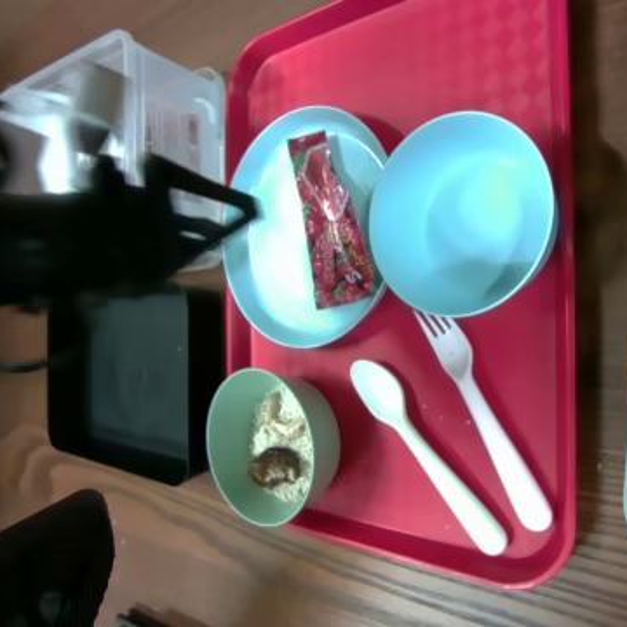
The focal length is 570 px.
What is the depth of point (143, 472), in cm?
55.9
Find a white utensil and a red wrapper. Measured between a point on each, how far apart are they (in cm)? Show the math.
White utensil: at (373, 380), depth ≈ 40.5 cm
Red wrapper: at (342, 267), depth ≈ 42.4 cm
Offset across the image ≈ 8.6 cm
Depth offset = 42.4 - 40.5 = 1.9 cm
Straight-line distance = √(offset across the image² + depth offset²) = √(8.6² + 1.9²) = 8.8 cm
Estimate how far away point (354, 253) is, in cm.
41.7
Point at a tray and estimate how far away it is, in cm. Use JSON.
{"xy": [404, 61], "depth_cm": 40.4}
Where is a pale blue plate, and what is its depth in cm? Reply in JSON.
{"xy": [265, 249], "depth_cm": 48.3}
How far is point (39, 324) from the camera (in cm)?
74.0
